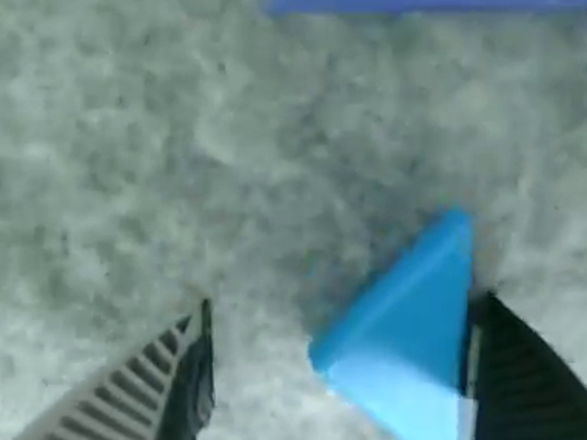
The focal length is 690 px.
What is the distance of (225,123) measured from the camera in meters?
0.10

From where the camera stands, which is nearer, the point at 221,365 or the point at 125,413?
the point at 125,413

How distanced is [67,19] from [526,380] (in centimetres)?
7.9

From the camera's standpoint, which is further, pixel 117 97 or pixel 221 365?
pixel 221 365

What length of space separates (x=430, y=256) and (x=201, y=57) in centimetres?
4.5

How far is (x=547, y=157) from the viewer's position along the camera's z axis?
10.7cm

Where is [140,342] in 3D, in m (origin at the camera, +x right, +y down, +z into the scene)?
(-0.023, 0.018, 0.104)

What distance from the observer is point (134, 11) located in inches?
3.64

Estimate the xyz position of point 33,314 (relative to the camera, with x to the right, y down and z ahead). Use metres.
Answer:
(-0.042, 0.015, 0.112)

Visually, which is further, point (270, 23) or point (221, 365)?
point (221, 365)

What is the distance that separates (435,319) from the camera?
0.11 m

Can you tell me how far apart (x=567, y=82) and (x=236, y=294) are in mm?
60

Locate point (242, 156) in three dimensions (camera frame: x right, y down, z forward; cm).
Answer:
(-0.8, -0.9, 10.3)

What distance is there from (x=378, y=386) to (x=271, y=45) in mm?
55

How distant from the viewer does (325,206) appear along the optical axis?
0.352 ft

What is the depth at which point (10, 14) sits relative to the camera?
0.09 meters

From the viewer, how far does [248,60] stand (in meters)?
0.10

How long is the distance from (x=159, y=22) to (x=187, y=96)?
11 millimetres

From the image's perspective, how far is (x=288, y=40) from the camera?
0.10 meters

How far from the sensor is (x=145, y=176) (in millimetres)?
103
